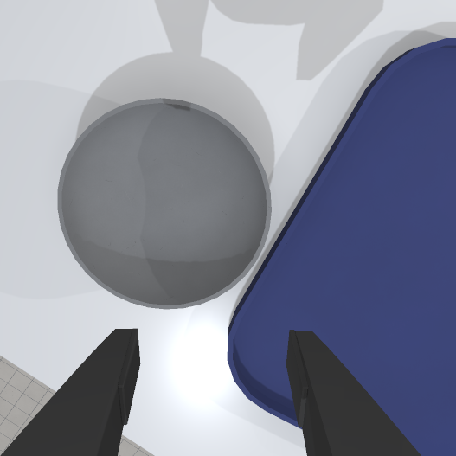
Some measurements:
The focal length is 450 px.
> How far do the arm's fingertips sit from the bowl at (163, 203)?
16.2 cm
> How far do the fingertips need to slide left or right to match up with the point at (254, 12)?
right 2.6 cm
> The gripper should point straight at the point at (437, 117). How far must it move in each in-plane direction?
right 15.0 cm / up 5.7 cm
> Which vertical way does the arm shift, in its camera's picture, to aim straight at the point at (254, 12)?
up
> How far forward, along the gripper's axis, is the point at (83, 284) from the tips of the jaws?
15.2 cm
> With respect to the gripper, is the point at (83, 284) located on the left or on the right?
left
